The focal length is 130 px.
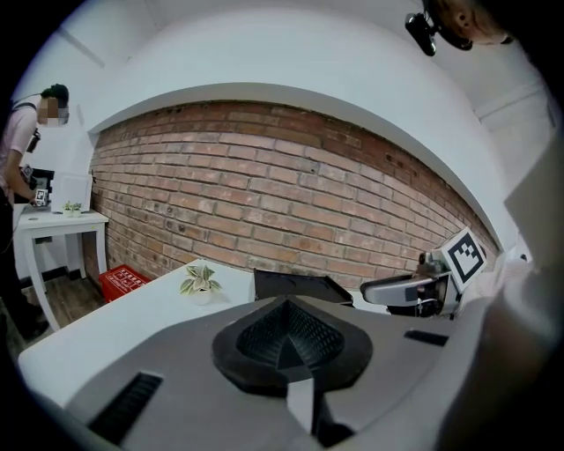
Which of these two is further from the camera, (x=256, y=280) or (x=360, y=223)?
(x=360, y=223)

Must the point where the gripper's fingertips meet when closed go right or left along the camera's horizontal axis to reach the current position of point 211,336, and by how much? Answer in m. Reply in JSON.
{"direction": "left", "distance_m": 0.042}

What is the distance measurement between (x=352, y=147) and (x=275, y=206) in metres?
0.412

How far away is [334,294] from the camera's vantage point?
0.320 metres

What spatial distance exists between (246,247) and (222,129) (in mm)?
513

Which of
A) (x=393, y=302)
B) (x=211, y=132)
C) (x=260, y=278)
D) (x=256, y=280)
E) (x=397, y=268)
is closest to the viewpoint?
(x=393, y=302)

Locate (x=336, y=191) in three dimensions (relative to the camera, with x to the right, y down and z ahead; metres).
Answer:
(0.205, -0.137, 0.487)

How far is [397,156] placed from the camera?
479 mm

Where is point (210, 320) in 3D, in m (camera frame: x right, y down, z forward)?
(-0.045, 0.057, 0.065)

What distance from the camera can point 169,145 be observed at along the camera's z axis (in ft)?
1.521

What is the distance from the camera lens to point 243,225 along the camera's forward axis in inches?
19.20

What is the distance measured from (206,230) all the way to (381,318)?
563 millimetres

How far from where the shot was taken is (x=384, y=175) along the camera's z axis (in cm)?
48.5

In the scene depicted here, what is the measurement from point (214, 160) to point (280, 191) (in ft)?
0.996

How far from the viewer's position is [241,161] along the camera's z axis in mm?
476

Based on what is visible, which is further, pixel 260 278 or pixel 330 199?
pixel 330 199

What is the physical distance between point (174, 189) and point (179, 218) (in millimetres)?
134

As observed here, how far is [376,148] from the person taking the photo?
0.476 m

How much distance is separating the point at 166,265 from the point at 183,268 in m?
0.241

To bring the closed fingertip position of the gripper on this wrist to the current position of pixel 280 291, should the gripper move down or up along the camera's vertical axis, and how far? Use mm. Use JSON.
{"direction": "down", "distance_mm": 95}

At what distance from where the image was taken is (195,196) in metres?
0.479

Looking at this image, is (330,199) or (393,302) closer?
(393,302)

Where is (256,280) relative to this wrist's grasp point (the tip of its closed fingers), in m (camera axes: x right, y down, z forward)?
(-0.071, 0.074, 0.188)

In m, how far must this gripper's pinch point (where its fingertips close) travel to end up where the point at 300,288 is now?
0.236

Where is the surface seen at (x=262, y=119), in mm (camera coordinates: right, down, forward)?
(-89, -452, 465)

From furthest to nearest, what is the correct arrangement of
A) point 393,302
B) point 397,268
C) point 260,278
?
point 397,268 → point 260,278 → point 393,302

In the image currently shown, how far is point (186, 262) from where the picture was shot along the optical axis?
1.613 feet
